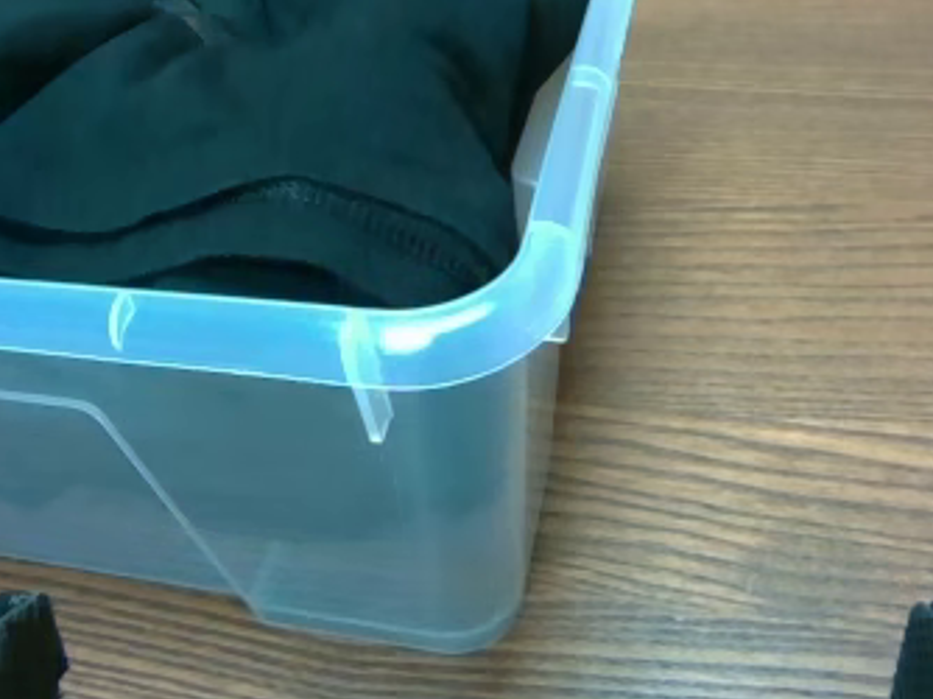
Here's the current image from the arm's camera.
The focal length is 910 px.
Ignoring sideways offset, the black garment at (x=194, y=68) is ahead of the fingertips along the gripper's axis by 5.3 inches.
For alignment with the black garment at (x=194, y=68), the direction of travel is left.
On the wrist cam picture, the black garment at (x=194, y=68) is away from where the fingers aim, vertically, by 1.4 inches up.
